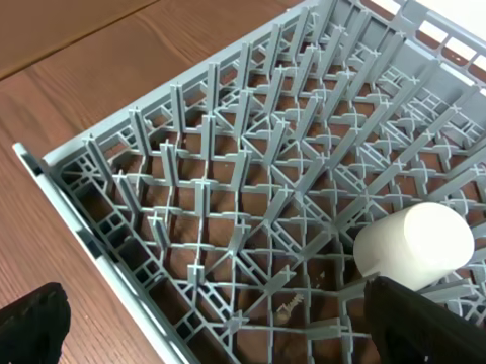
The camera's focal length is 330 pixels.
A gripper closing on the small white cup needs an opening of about 7 cm.
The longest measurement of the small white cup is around 10 cm.
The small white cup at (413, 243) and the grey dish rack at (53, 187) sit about 31 cm from each other.
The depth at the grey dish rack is 28 cm.
